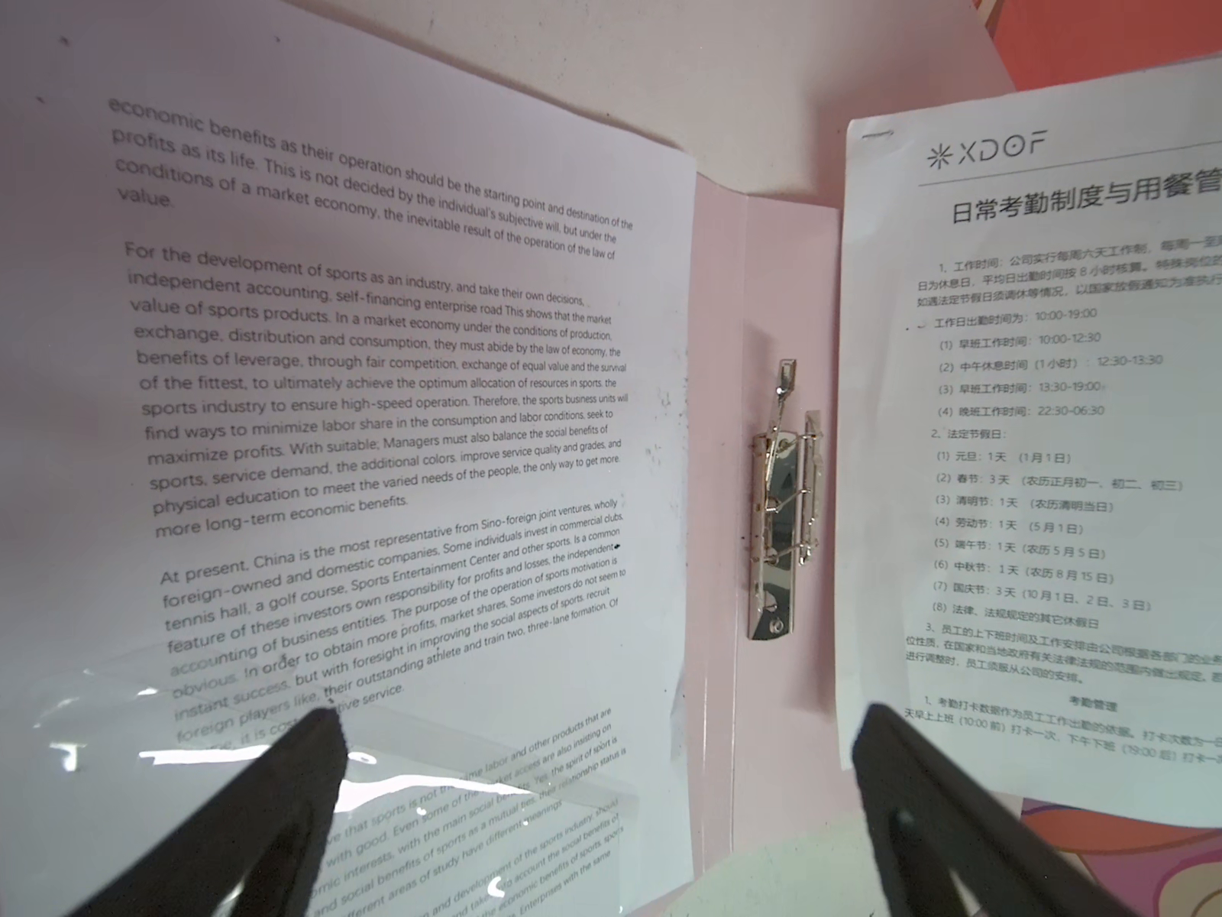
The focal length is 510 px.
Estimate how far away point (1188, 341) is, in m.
0.22
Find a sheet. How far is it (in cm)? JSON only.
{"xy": [1078, 571], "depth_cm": 24.2}
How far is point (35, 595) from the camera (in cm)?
11.4
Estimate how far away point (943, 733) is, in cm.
27.3
